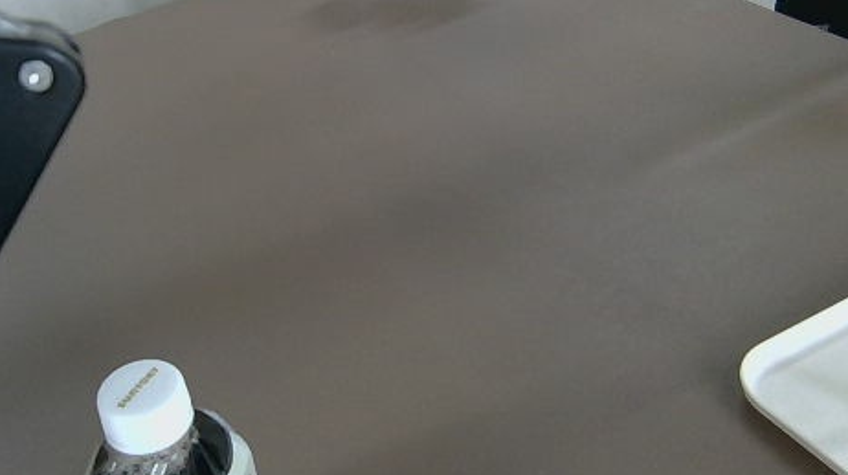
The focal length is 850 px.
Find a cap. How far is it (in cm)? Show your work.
Pixel: (145, 406)
Endpoints: (133, 362), (155, 451)
Span in the image = sqrt((155 - 133)^2 + (451 - 362)^2) = 92 px
Real span ≈ 3.4 cm
Distance = focal length * real span / span in the image = 850 * 3.4 / 92 = 31.4 cm
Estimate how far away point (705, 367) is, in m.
0.511
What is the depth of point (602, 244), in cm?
62.6
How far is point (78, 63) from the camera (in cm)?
17.1
